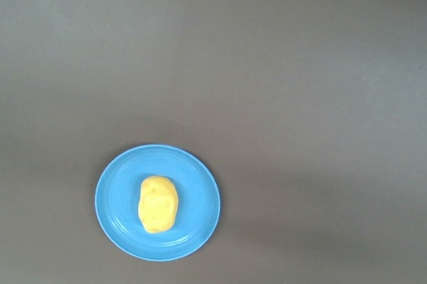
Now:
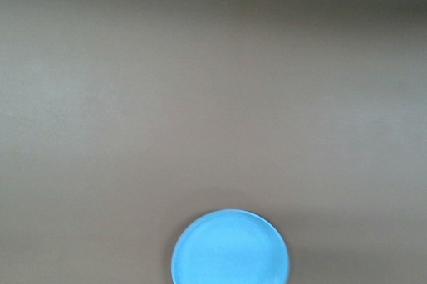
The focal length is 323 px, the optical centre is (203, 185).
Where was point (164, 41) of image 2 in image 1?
out of view
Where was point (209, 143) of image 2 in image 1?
[156, 66]
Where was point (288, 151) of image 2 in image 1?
[244, 92]
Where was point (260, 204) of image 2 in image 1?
[202, 146]
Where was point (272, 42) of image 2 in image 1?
out of view
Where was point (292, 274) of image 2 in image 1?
[225, 226]
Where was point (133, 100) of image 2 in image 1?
out of view
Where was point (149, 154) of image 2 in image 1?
[85, 67]
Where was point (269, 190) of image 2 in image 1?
[215, 132]
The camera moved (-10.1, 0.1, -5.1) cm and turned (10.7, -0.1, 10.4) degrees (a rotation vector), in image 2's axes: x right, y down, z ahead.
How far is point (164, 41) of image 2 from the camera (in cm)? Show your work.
Match in image 1: out of view, so can't triangulate
Estimated depth ≈ 52.5 cm
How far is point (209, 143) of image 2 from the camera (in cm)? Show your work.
Match in image 1: (156, 66)
Lens distortion: small
With the camera's turn undone = (156, 66) rotated by (-10.7, 0.1, -10.4) degrees = (144, 140)
Parallax in x = 144 - 209 = -65 px
Pixels from centre = 144 - 203 = -59 px
Depth = (focal length * move right - pixels from centre * move ahead) / parallax = (323 * (-10.1) - (-59) * (-5.1)) / (-65) = (-3262.3 - 300.9) / (-65) = -3563.2 / (-65) = 54.8 cm
